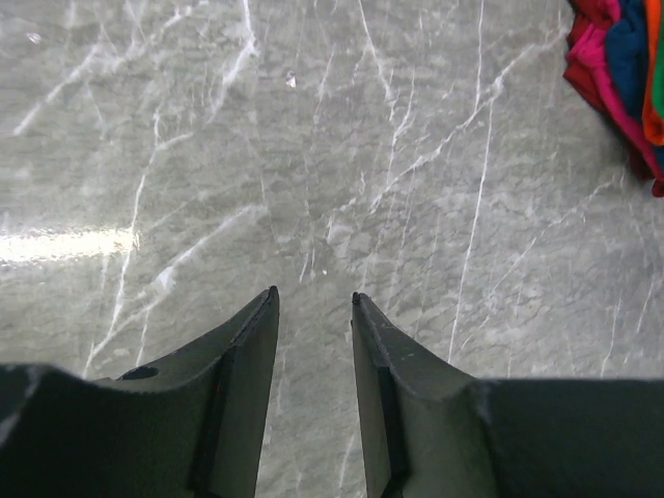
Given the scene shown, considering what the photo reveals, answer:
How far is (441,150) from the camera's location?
0.389m

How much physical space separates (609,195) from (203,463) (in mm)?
560

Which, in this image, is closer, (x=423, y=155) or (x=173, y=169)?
(x=173, y=169)

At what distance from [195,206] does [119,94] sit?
9.3 cm

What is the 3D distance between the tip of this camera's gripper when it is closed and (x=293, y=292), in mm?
173

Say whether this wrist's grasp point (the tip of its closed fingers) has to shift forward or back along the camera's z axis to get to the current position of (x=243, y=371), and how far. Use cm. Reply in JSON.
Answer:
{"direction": "back", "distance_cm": 5.7}

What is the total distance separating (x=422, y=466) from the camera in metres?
0.056

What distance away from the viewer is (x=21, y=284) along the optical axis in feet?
0.824

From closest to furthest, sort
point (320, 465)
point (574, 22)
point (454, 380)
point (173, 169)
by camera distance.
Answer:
point (454, 380)
point (173, 169)
point (320, 465)
point (574, 22)

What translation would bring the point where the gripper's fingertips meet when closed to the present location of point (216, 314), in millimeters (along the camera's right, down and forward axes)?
(-77, 28, 147)

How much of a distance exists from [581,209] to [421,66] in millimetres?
250

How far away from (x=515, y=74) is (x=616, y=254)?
0.247 m

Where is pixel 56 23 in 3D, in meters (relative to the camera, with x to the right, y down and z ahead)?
(-0.184, -0.153, 0.270)

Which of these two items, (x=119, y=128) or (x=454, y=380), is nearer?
(x=454, y=380)

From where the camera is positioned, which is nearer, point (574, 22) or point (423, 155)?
point (423, 155)

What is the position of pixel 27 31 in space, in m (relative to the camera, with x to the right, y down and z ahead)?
(-0.198, -0.144, 0.263)

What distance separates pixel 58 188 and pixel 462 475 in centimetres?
30.0

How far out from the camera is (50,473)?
36mm

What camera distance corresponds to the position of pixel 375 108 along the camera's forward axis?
0.364 meters

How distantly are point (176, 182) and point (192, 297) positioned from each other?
84 millimetres

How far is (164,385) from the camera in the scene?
0.064 m

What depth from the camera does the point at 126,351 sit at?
27.1cm

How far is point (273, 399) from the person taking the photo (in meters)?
0.307

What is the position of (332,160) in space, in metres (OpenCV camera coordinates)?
(0.002, -0.077, 0.343)

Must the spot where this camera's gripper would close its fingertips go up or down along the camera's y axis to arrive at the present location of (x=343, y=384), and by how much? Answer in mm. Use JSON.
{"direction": "down", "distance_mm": 91}

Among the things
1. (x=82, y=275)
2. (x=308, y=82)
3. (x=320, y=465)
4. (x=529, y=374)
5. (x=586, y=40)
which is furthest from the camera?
(x=586, y=40)

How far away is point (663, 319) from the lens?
0.508 meters
